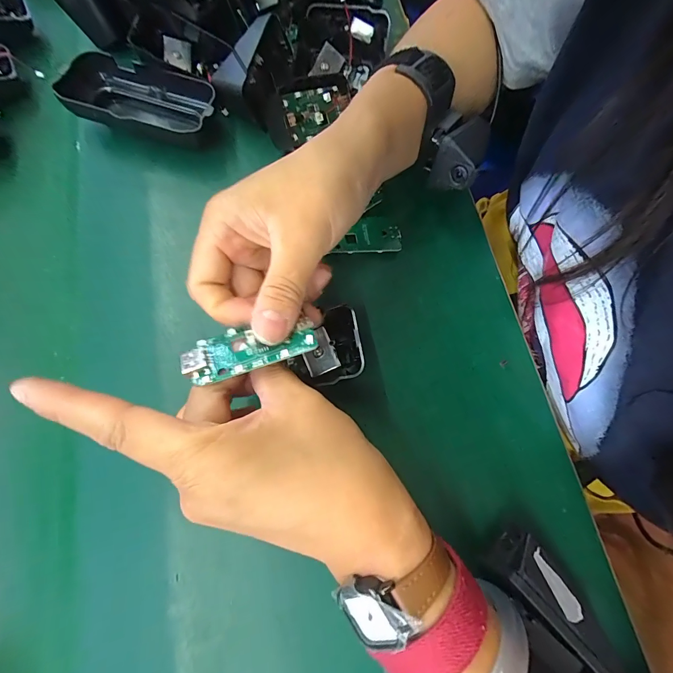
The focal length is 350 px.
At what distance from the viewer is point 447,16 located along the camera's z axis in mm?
241

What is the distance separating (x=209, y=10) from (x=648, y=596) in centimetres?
64.0

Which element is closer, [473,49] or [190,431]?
[190,431]

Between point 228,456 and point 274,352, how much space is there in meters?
0.05

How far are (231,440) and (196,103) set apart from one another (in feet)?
0.88

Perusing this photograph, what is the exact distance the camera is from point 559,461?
221mm

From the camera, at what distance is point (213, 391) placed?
15.9 centimetres

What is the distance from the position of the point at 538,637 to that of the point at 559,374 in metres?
0.14

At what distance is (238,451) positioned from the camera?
13.0 centimetres

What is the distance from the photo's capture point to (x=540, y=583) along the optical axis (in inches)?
6.60

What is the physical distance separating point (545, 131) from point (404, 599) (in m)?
0.28

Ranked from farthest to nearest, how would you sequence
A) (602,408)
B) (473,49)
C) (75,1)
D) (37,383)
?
(75,1), (473,49), (602,408), (37,383)

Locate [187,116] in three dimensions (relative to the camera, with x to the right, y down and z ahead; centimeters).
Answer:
(-11.9, -17.6, 27.9)

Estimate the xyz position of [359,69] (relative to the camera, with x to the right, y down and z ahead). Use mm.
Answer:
(19, -220, 288)

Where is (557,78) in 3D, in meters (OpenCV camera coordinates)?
(0.136, -0.159, 0.214)

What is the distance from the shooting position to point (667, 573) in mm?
337

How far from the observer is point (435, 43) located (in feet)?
0.75

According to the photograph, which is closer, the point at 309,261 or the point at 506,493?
the point at 309,261

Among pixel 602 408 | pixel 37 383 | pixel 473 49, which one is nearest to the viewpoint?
pixel 37 383

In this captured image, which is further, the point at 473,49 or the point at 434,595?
the point at 473,49

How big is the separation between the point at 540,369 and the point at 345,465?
7.21 inches

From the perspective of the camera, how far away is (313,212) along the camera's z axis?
0.522ft

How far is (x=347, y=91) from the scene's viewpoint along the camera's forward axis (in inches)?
10.69
